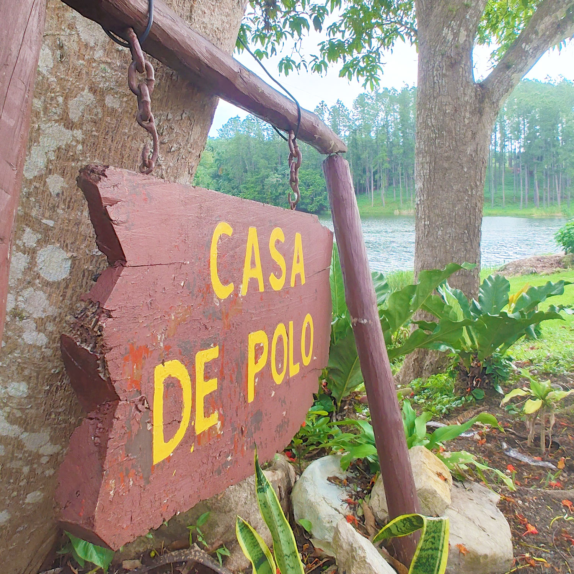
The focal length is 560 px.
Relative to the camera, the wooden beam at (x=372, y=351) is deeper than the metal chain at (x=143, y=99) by fifty-seven centimetres.
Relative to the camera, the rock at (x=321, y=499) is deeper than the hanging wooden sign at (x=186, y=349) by seventy centimetres.
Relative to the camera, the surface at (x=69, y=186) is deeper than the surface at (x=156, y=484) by twenty-two centimetres.
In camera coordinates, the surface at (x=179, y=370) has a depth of ninety-six centimetres.
